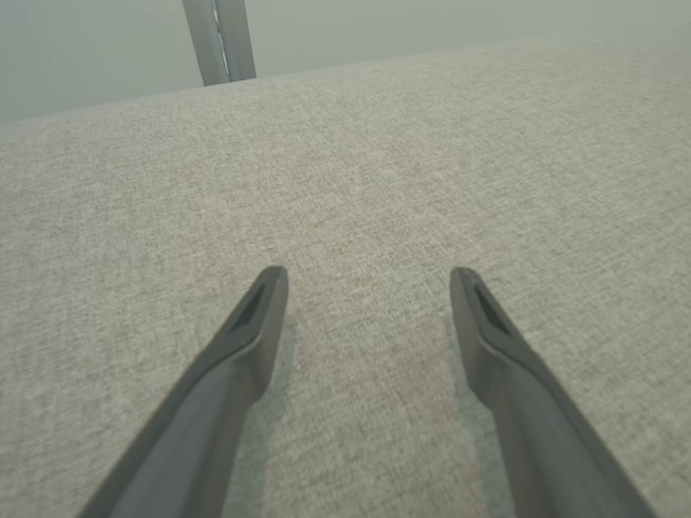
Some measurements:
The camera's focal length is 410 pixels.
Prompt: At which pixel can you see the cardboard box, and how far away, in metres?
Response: no cardboard box in view

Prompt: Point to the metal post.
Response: [214, 20]

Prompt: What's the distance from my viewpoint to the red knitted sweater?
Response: not in view

